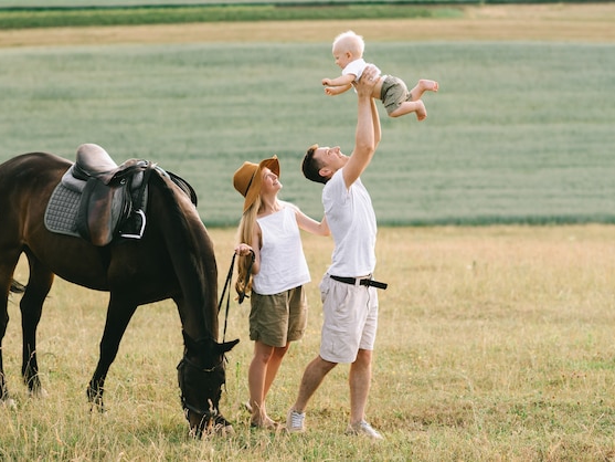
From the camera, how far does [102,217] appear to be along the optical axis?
12.9 m

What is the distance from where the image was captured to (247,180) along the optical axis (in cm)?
1301

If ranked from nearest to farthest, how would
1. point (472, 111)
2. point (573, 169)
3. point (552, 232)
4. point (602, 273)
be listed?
1. point (602, 273)
2. point (552, 232)
3. point (573, 169)
4. point (472, 111)

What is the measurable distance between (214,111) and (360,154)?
45.3 m

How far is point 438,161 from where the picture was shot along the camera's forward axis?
47831 mm

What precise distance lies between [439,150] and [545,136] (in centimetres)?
374

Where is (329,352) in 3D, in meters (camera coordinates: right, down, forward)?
(0.14, 0.75, 11.97)

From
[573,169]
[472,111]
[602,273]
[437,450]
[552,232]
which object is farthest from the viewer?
[472,111]

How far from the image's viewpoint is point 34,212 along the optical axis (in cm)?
1454

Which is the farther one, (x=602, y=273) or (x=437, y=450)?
(x=602, y=273)

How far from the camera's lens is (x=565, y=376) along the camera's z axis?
14863mm

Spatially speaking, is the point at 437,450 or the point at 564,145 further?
the point at 564,145

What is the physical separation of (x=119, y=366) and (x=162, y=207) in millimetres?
3229

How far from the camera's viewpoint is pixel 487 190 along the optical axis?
42.7 meters

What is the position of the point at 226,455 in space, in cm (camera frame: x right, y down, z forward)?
(-45, 127, 1082)

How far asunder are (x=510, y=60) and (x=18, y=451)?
56.7m

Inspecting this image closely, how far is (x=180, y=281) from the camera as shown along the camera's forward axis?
39.9 feet

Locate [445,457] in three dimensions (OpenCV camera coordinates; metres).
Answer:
(0.77, 1.26, 10.72)

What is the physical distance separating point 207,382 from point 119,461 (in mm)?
1425

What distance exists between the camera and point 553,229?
120 ft

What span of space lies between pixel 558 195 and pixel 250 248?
30.1 m

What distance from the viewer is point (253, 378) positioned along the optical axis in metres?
12.6

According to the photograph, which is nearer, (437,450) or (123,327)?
(437,450)
